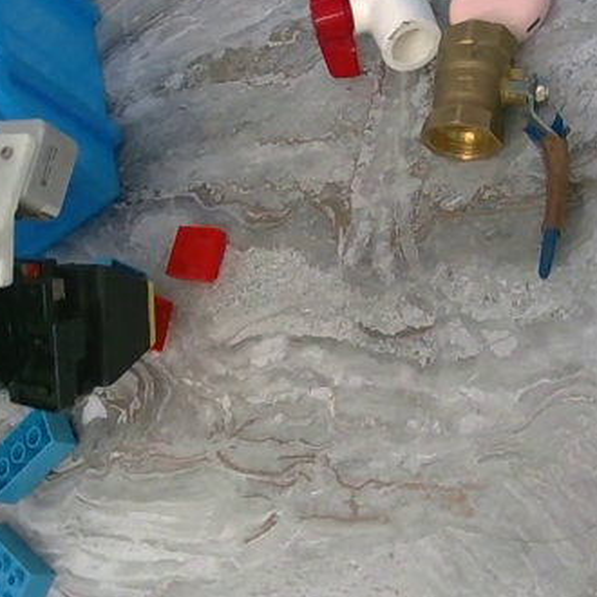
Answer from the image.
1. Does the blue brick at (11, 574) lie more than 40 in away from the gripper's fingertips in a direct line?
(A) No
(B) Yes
A
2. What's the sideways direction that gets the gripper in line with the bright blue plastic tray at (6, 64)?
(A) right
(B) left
B
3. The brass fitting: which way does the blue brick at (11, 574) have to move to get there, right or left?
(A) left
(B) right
B
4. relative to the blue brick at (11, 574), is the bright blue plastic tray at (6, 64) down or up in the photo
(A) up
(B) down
A
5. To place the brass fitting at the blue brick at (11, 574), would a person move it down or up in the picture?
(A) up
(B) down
B
